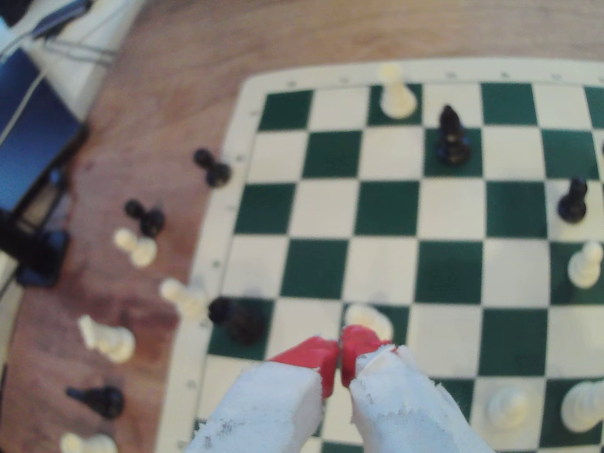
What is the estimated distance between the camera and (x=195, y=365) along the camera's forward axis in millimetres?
282

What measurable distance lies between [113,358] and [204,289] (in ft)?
0.246

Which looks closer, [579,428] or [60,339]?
[579,428]

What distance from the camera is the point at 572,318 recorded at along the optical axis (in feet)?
0.754

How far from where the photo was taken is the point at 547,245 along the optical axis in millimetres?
249

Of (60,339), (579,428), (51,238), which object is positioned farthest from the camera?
(51,238)

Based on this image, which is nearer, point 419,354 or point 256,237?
point 419,354

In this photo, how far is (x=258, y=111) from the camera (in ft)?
1.119

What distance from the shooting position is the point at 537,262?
0.248m

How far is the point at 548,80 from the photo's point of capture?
0.944 ft

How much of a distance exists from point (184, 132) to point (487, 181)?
0.207 metres

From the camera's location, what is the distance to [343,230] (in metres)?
0.288

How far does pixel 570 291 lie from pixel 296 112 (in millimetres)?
204

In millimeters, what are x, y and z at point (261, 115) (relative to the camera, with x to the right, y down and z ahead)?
(-27, -74, 339)

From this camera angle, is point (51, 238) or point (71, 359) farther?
point (51, 238)

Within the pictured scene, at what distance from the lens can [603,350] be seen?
217 mm

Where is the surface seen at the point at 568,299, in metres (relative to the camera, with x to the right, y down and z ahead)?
(0.139, 0.037, 0.234)

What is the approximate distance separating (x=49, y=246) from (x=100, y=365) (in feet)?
0.347

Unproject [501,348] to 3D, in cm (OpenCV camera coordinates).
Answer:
(10.0, 6.1, 23.7)

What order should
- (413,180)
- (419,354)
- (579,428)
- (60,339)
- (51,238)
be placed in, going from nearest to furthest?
(579,428) < (419,354) < (413,180) < (60,339) < (51,238)

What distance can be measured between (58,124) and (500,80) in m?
0.338

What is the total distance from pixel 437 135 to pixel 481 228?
65 mm
